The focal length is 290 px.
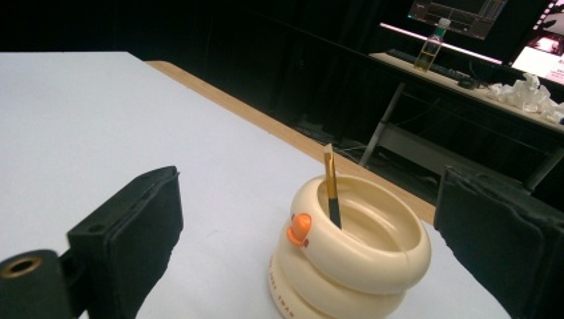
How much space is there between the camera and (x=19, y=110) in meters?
0.350

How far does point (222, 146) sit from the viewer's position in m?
0.414

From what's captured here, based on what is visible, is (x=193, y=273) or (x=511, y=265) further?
(x=193, y=273)

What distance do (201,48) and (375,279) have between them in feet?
5.190

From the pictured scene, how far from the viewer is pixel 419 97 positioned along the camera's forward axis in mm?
1681

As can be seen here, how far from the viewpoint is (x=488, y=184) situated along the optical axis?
7.7 centimetres

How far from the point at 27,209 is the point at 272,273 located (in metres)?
0.213

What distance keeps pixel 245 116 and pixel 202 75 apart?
1.189 meters

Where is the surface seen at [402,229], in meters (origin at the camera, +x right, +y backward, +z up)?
(0.096, -0.228, -0.055)

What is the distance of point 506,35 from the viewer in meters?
1.283

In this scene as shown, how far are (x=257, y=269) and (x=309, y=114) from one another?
203.3cm

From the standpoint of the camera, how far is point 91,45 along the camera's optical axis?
114.8cm

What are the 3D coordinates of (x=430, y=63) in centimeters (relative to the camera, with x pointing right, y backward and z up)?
(63.1, -122.0, 40.8)

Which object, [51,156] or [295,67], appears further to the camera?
[295,67]

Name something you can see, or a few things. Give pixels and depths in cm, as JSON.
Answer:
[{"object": "thin stick", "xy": [330, 190], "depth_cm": 22.1}, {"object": "bottle", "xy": [431, 45], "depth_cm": 120.3}, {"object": "holder", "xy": [349, 255], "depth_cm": 17.5}]

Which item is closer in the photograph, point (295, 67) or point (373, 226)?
point (373, 226)

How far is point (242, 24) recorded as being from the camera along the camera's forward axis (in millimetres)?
1542

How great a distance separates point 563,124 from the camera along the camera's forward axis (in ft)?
3.389
